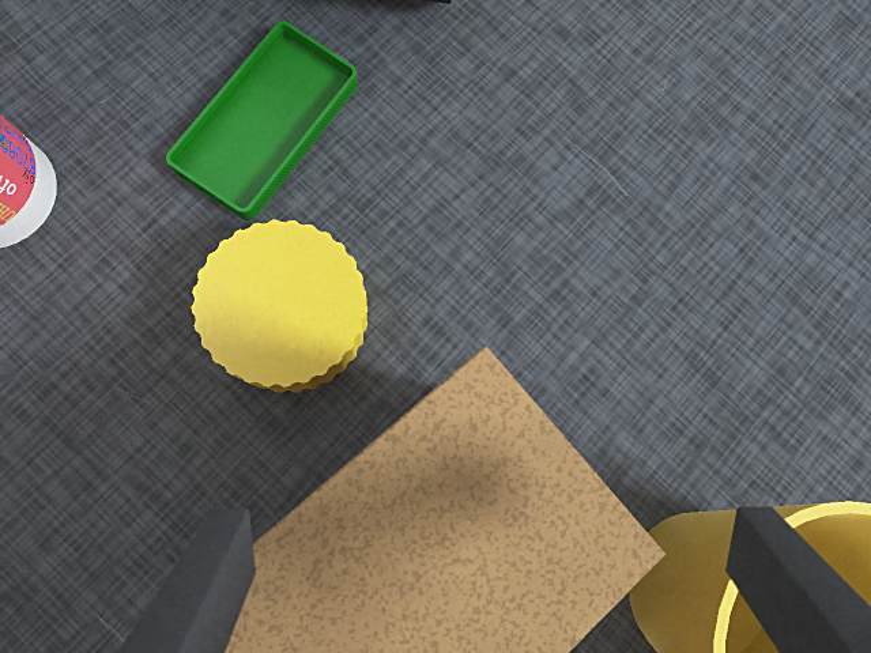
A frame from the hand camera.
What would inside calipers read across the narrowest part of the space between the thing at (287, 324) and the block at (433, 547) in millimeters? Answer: 28 mm.
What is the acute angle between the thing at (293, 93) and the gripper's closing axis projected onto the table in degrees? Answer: 56 deg.
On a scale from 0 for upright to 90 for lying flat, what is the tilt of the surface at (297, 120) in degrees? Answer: 90 deg.
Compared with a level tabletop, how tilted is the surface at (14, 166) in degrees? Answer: 90 deg.
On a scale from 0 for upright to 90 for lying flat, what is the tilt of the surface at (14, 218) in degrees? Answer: 1 deg.
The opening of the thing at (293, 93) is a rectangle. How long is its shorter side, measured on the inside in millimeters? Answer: 36 mm.
